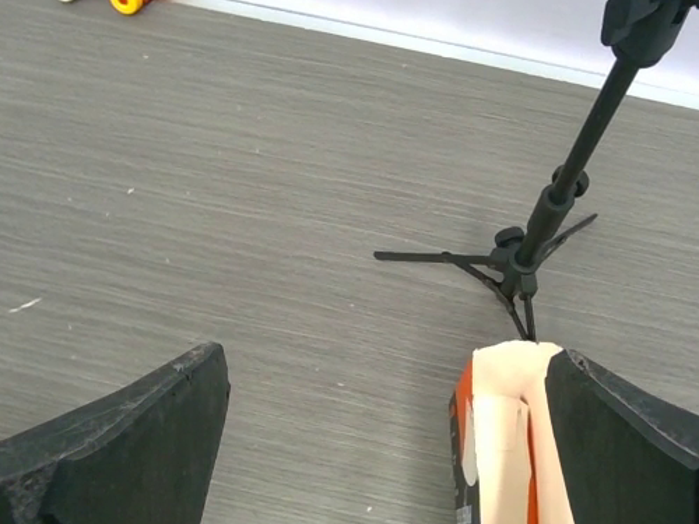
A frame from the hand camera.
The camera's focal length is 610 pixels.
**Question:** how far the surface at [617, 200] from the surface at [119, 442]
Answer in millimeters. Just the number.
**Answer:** 503

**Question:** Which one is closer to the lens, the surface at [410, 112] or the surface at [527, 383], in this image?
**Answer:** surface at [527, 383]

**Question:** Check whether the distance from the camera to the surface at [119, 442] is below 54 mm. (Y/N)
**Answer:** N

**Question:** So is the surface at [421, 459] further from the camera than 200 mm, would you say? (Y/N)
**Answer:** Y

